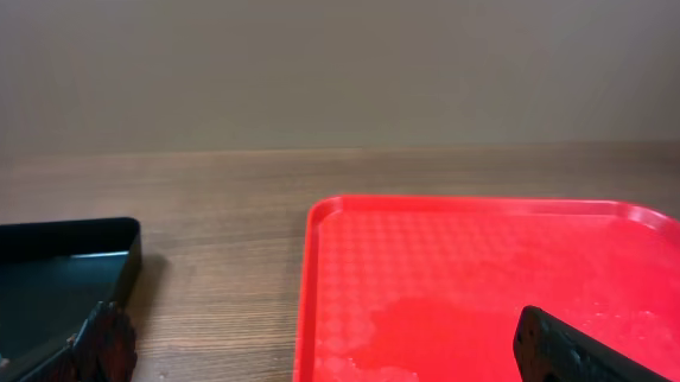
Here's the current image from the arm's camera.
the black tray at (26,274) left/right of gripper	left
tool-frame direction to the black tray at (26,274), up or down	down
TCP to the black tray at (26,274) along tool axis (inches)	8.3
